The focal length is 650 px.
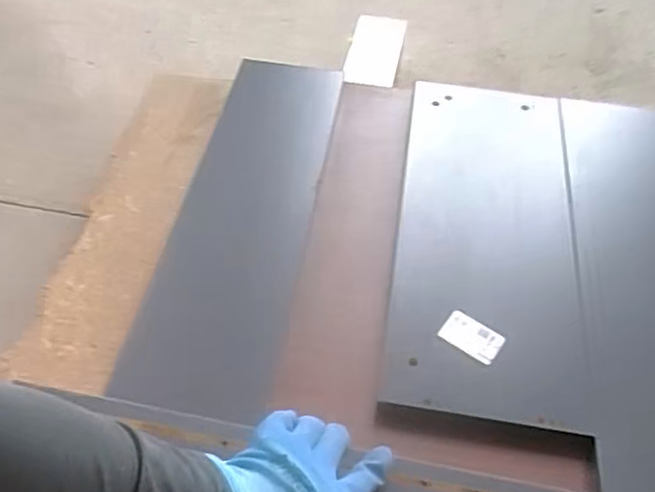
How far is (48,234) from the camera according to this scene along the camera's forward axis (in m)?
0.933

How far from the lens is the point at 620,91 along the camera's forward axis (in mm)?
1231

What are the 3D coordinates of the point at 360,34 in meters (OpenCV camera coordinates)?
(0.060, -0.380, 1.159)

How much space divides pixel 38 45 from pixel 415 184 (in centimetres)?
83.4

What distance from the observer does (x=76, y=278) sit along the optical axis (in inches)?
30.08

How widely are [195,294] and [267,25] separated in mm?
702

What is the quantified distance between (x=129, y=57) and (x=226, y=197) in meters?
0.518

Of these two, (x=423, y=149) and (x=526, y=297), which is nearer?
(x=526, y=297)

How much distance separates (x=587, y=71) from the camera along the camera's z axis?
4.224 feet

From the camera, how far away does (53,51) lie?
48.12 inches

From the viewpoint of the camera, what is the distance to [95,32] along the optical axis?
126.5 centimetres

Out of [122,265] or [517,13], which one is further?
[517,13]

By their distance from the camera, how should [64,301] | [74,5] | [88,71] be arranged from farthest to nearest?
1. [74,5]
2. [88,71]
3. [64,301]

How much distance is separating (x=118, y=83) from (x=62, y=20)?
27.0 centimetres

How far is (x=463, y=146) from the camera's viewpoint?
901 millimetres

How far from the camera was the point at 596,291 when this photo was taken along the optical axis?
0.788 metres

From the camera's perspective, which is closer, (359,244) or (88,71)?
(359,244)

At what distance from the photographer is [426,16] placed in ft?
4.543

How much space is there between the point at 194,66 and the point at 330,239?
551mm

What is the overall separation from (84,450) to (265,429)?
18.3 centimetres

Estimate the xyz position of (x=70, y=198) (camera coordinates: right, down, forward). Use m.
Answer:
(-0.373, -0.069, 0.940)

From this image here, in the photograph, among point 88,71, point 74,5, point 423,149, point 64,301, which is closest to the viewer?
point 64,301

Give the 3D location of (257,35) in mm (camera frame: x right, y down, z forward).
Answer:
(-132, -398, 1221)
